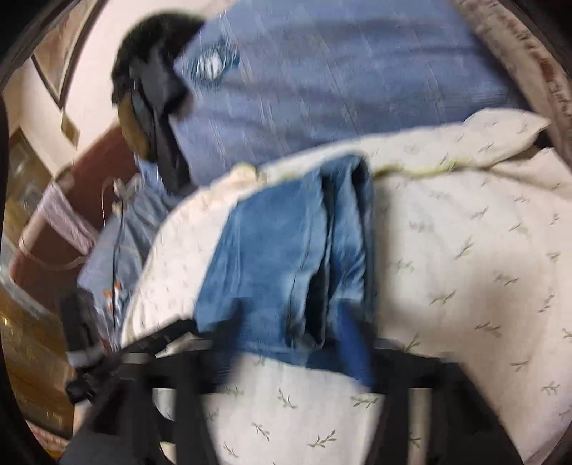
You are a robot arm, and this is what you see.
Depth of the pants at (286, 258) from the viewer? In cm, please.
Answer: Approximately 18.5 cm
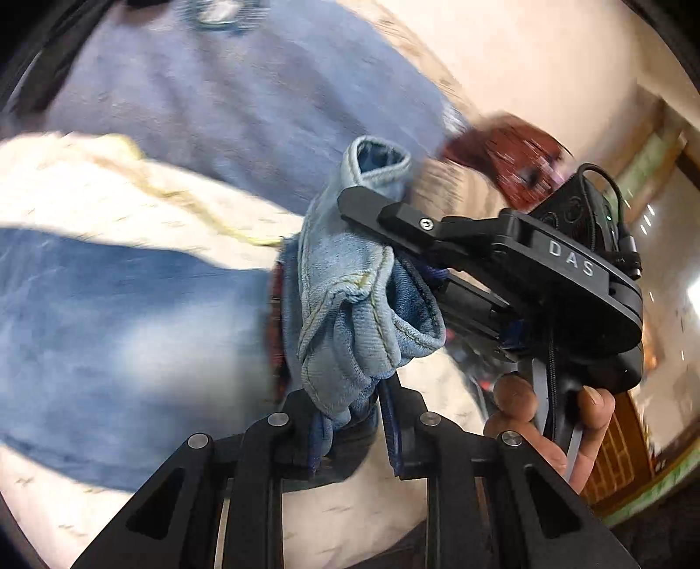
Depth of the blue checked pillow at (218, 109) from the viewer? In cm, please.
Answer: Approximately 24.0 cm
